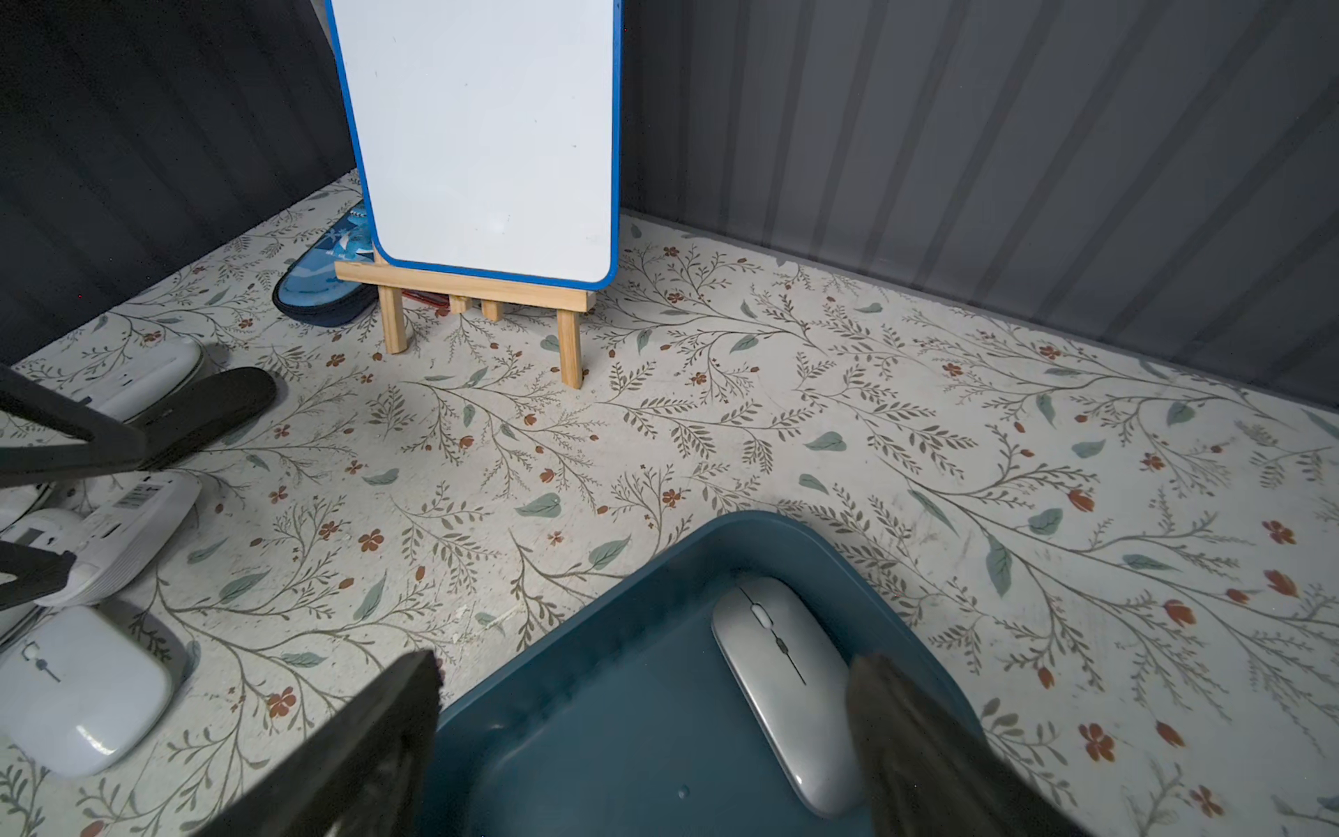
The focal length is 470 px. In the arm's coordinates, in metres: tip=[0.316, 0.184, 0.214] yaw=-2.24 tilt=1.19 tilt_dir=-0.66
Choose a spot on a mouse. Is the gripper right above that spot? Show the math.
Mouse: pixel (788, 667)
Spot straight below the gripper: (661, 785)
Offset right in the image: about 0.069 m
Offset up in the image: about 0.047 m
Image right, in the arm's axes = (cos(yaw), sin(yaw)) = (cos(-2.24), sin(-2.24)) = (-0.620, -0.784)
Image up, in the arm's axes = (-sin(yaw), cos(yaw)) = (0.784, -0.620)
Move = offset right * image right + offset up * image up = 0.069 * (-0.620, -0.784) + 0.047 * (0.784, -0.620) = (-0.006, -0.083) m
Goal = tip + move = (0.316, 0.184) + (-0.006, -0.083) = (0.310, 0.101) m
Distance to move = sqrt((-0.006)^2 + (-0.083)^2) = 0.083 m
Lined up (within 0.02 m)? 0.083 >= 0.02, so no
